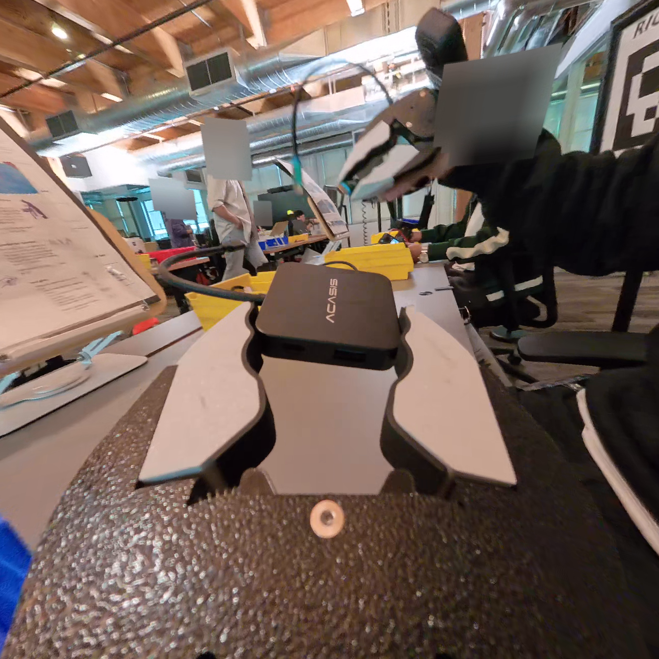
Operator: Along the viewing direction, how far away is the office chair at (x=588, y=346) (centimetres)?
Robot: Around 43.9 centimetres.
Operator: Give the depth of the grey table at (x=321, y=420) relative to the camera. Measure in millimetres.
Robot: Around 305 millimetres.
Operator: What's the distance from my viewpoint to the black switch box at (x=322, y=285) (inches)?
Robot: Around 5.1 inches.
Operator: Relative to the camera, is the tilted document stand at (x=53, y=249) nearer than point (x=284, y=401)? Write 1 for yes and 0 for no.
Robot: 0
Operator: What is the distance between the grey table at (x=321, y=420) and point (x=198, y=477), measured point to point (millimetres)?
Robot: Around 255 millimetres.
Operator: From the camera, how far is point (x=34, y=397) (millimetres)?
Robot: Around 429 millimetres.
